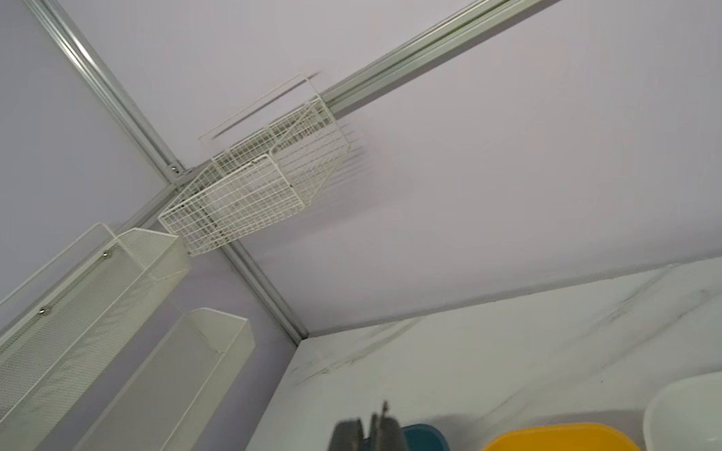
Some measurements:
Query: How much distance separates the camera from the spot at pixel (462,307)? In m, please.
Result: 0.823 m
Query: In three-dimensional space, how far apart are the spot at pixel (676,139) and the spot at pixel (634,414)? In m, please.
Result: 0.292 m
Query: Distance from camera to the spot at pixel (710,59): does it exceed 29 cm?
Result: Yes
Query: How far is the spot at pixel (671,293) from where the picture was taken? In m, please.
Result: 0.572 m
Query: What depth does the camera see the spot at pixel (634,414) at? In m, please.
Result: 0.499 m
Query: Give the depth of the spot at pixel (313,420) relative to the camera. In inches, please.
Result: 31.2 in
